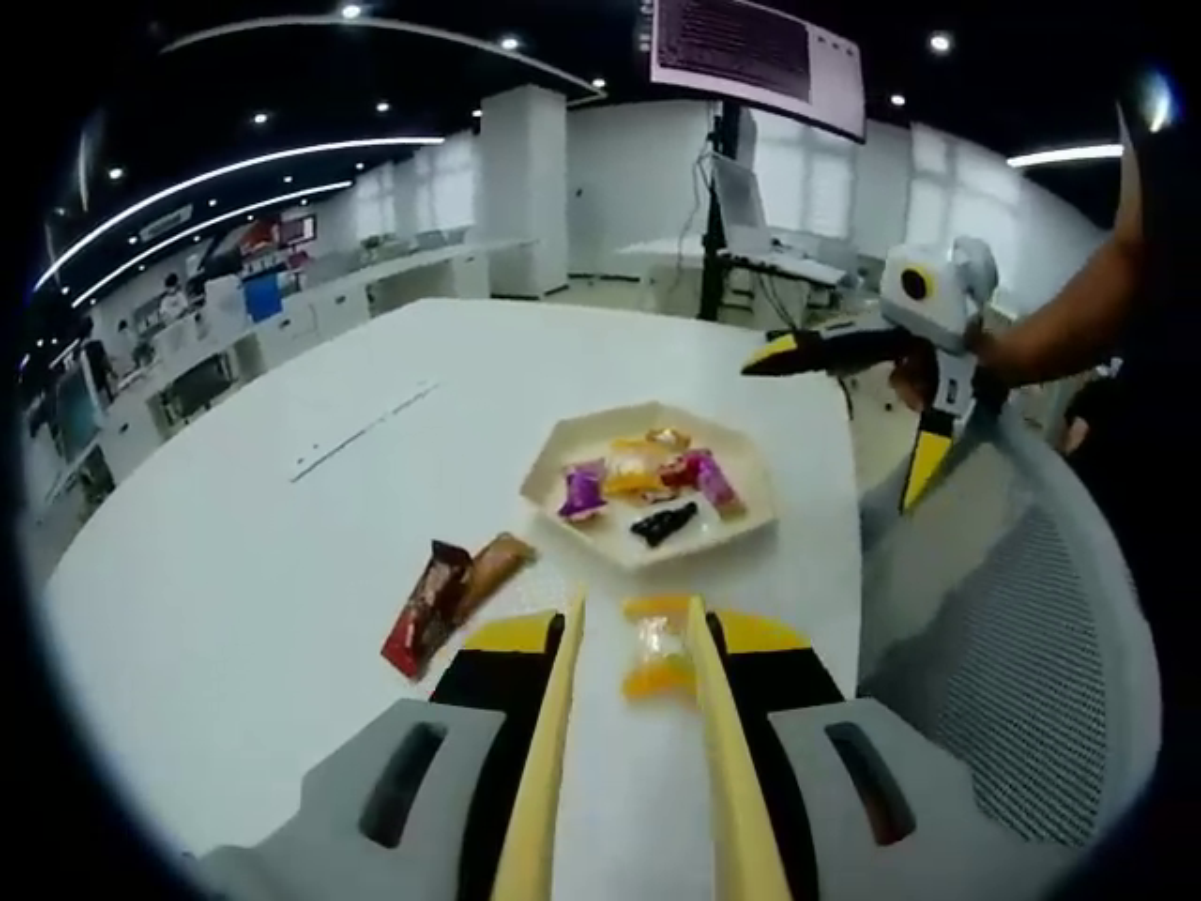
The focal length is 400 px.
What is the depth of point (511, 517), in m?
0.33
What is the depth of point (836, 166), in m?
3.03
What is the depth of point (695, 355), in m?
0.65
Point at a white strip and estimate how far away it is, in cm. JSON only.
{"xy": [334, 186], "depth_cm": 418.0}
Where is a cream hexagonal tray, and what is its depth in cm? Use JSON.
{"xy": [577, 440], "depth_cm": 40.2}
